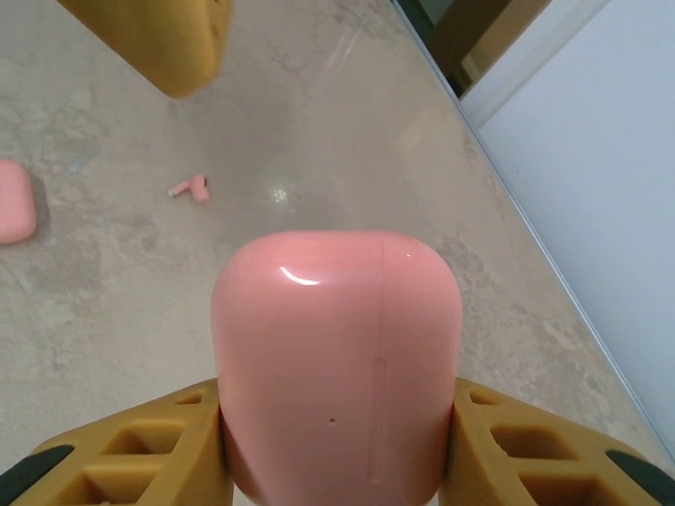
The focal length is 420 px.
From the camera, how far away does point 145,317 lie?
0.28 metres

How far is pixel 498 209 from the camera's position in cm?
53.7

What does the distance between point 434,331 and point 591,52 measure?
64.0 cm

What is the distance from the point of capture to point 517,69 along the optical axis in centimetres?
63.2

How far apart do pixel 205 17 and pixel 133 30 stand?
0.02m

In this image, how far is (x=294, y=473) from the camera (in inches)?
2.75

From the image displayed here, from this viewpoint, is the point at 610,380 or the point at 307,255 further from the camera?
the point at 610,380

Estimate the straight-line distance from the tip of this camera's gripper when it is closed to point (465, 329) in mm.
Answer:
344

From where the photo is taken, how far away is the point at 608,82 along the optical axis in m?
0.53

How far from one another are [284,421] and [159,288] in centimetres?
25.8

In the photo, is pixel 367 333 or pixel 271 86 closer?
pixel 367 333

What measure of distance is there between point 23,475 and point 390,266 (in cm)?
6.0

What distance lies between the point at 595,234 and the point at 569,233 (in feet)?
0.12

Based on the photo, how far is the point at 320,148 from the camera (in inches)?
17.40

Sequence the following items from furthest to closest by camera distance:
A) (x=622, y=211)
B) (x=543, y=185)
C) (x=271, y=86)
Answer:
(x=543, y=185), (x=622, y=211), (x=271, y=86)

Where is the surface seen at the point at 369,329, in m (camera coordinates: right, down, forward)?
(0.005, 0.012, 0.065)

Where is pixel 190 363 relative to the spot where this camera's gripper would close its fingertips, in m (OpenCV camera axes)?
(-0.099, 0.043, 0.189)

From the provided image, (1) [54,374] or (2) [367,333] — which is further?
(1) [54,374]

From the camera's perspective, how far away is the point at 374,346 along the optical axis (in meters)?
0.07

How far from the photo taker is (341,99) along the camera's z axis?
0.50 metres

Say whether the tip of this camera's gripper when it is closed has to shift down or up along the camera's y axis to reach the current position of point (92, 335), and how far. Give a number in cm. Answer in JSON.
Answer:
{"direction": "down", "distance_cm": 2.1}

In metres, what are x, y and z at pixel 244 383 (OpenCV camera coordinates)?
(-0.015, 0.022, 0.068)

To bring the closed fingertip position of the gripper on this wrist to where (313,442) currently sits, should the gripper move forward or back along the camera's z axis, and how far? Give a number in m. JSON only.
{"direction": "back", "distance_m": 0.025}

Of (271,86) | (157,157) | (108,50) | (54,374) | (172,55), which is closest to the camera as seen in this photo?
(172,55)

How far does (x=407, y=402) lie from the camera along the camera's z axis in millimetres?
68

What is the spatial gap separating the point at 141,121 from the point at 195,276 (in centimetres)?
15.2

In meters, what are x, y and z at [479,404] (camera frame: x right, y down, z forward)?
(0.028, 0.030, 0.080)
